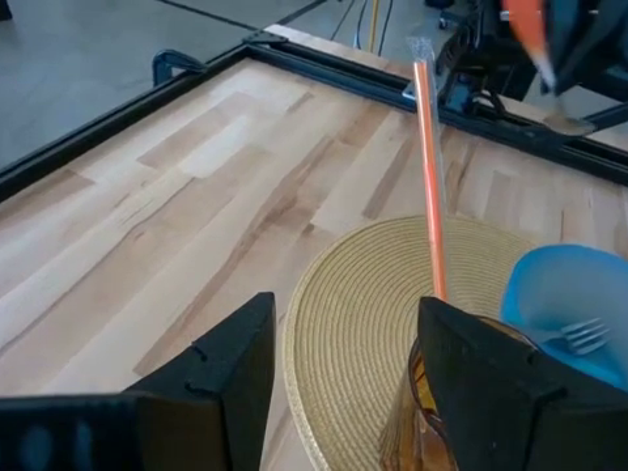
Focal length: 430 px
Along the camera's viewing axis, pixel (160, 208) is 443mm out.
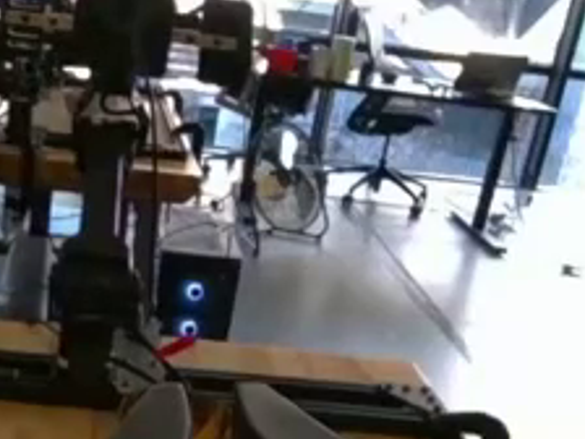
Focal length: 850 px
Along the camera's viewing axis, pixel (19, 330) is 903mm out.
